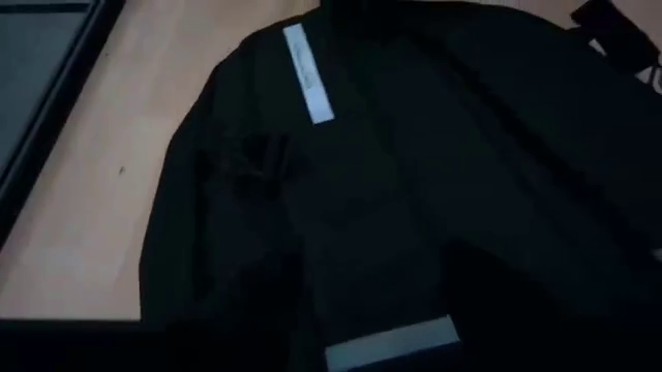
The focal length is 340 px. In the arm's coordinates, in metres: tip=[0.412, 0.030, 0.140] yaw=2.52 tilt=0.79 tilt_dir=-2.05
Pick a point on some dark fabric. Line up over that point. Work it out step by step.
Dark fabric: pixel (486, 149)
Going straight down, the gripper lands at: (375, 290)
Offset right in the image: about 0.075 m
Offset up in the image: about 0.086 m
Image right, in the arm's axes = (cos(yaw), sin(yaw)) = (cos(2.52), sin(2.52)) = (-0.813, 0.582)
Image up, in the arm's axes = (-sin(yaw), cos(yaw)) = (-0.582, -0.813)
Move = offset right * image right + offset up * image up = 0.075 * (-0.813, 0.582) + 0.086 * (-0.582, -0.813) = (-0.111, -0.026) m
New position = tip + move = (0.412, 0.030) + (-0.111, -0.026) = (0.301, 0.004) m
Distance to move = sqrt((-0.111)^2 + (-0.026)^2) = 0.114 m
Lined up before moving (within 0.02 m)? 0.114 >= 0.02, so no
